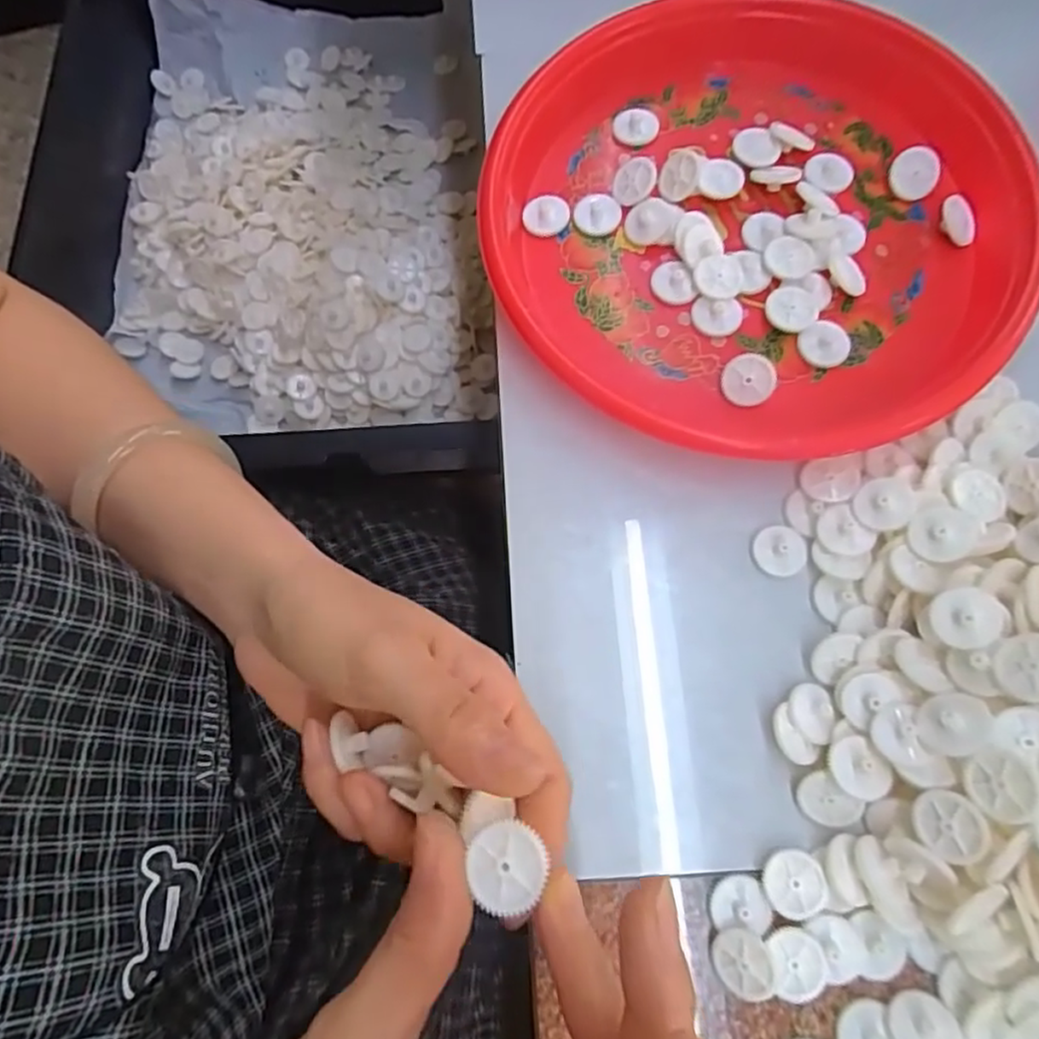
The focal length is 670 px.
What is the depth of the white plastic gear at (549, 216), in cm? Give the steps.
Edges: (521, 216), (571, 216)
Physical span ≈ 2.4 cm
Apparent span = 571 − 521 = 50 px
Distance = focal length × physical span ÷ apparent span = 670 × 2.4 ÷ 50 = 32.2 cm
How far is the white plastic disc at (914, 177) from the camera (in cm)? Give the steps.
Edges: (914, 145), (914, 202)
Physical span ≈ 2.6 cm
Apparent span = 202 − 145 = 57 px
Distance = focal length × physical span ÷ apparent span = 670 × 2.6 ÷ 57 = 30.6 cm
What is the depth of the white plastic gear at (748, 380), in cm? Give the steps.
Edges: (720, 380), (777, 380)
Physical span ≈ 2.5 cm
Apparent span = 777 − 720 = 57 px
Distance = focal length × physical span ÷ apparent span = 670 × 2.5 ÷ 57 = 29.4 cm
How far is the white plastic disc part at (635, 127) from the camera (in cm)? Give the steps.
Edges: (611, 127), (659, 127)
Physical span ≈ 2.3 cm
Apparent span = 659 − 611 = 48 px
Distance = focal length × physical span ÷ apparent span = 670 × 2.3 ÷ 48 = 32.1 cm
